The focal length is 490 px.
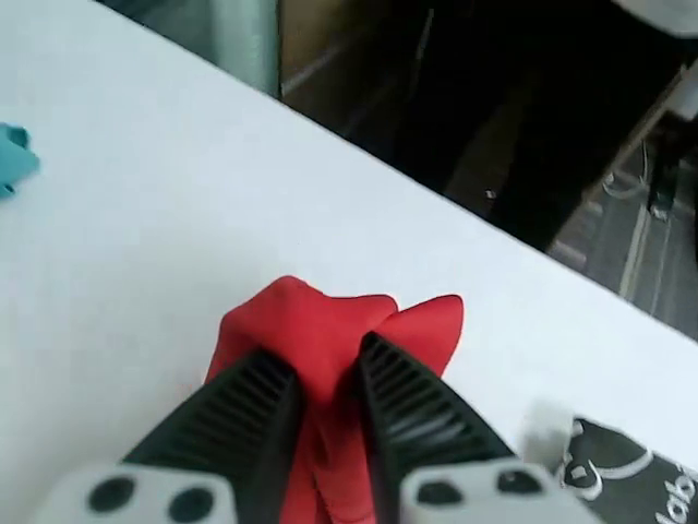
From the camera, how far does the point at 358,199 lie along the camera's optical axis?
49.0 centimetres

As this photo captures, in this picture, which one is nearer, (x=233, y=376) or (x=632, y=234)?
(x=233, y=376)

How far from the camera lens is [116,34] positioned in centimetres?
57.0

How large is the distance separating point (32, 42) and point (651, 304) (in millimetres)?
1474

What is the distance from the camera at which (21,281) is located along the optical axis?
381 mm

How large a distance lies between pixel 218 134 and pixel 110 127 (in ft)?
0.34

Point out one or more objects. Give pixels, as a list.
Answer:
- red shirt (327, 310)

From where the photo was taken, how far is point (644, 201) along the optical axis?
1621 millimetres

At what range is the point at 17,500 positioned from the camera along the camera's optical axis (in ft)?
0.99

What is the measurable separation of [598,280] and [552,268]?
3.325ft

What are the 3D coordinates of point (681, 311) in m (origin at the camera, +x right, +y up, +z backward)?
(0.891, -0.137, -1.374)

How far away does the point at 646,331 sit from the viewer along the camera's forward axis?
1.501ft

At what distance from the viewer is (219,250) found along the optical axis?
42.8cm

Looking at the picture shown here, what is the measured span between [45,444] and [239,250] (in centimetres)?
19.7

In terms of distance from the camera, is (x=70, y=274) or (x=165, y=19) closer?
(x=70, y=274)

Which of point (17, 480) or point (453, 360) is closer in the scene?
point (17, 480)

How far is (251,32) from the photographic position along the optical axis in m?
0.99

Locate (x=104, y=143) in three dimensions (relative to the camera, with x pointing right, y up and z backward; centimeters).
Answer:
(-24.6, 11.4, -47.2)
